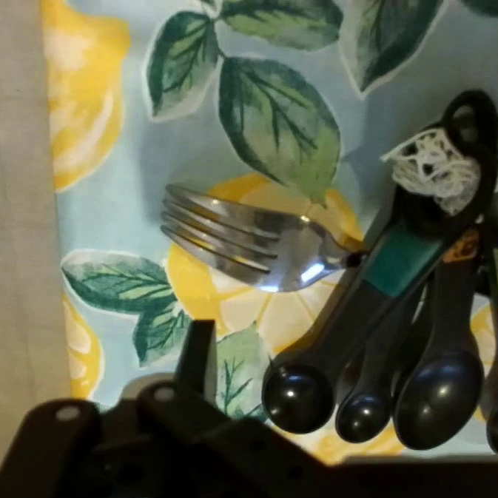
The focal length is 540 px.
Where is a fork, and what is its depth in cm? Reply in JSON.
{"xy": [297, 252], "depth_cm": 18.9}
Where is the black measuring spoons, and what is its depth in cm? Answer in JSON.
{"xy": [448, 314], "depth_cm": 20.0}
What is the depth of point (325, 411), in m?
0.212
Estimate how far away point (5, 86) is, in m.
0.886
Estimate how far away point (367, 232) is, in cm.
19.9
